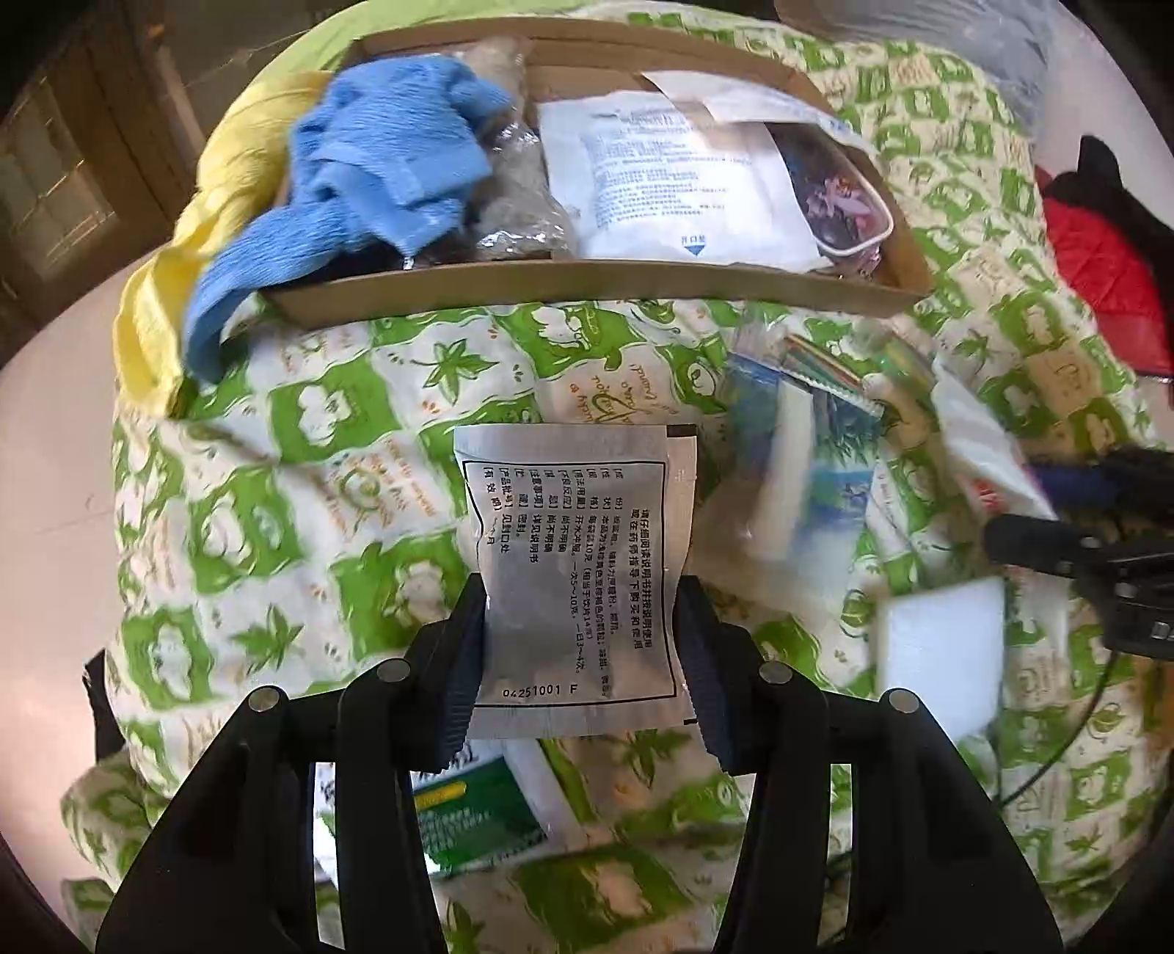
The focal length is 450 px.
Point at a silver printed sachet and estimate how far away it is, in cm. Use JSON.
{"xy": [573, 514], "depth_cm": 11.7}
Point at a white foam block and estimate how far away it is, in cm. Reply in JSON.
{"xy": [940, 646], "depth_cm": 12.5}
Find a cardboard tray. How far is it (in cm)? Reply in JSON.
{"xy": [588, 283], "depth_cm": 15.9}
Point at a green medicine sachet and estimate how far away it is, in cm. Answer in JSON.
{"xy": [478, 808], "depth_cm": 10.7}
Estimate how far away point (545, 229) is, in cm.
14.3
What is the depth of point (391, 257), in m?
0.132
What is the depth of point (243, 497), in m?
0.115
